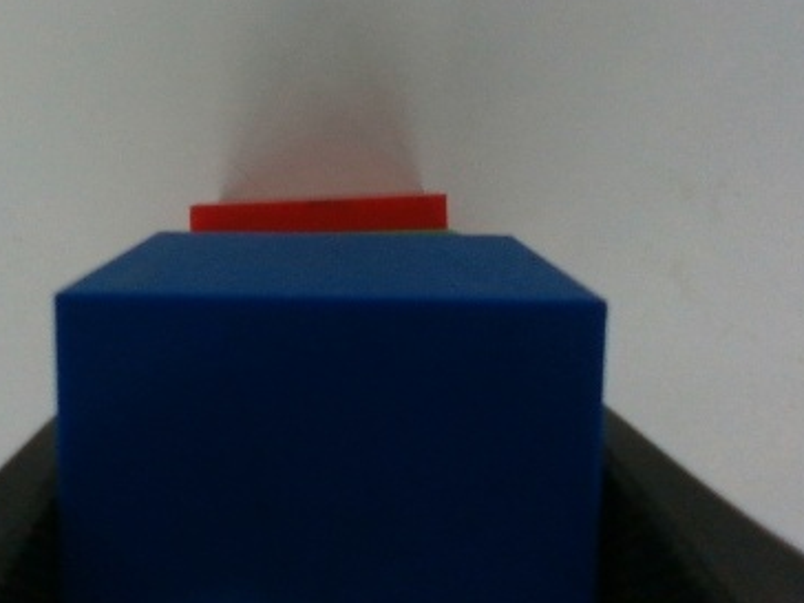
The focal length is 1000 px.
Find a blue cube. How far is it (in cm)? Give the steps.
Position in the image: (330, 387)
Opposite edges: (58, 438), (599, 438)
Size in the image = 599 - 58 = 541 px
Physical size ≈ 5.4 cm
Distance = focal length × physical size / size in the image = 1000 × 5.4 / 541 = 10.0 cm
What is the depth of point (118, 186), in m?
0.229
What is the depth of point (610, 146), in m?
0.232
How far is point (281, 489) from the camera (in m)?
0.099
